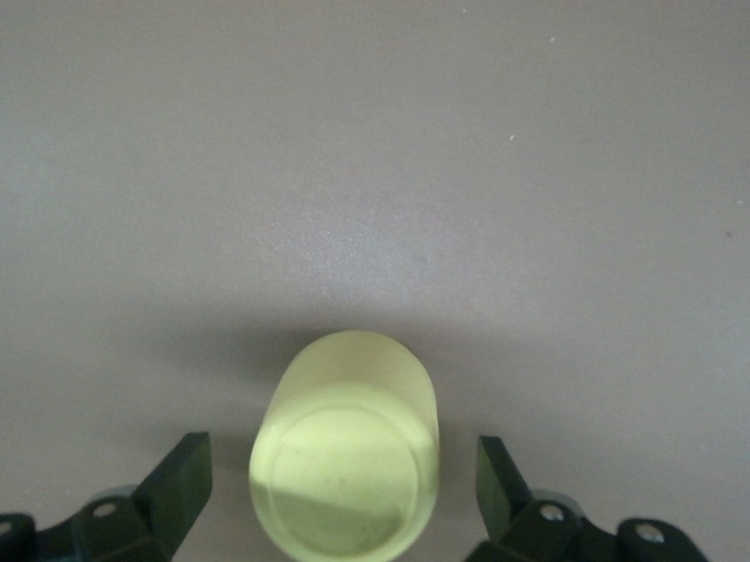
What's the left-right and up-down distance between where the gripper is pointing and the yellow cup near <353, 444>? Give it in cm. Use signs: + is left and down.

-0.4, -1.9

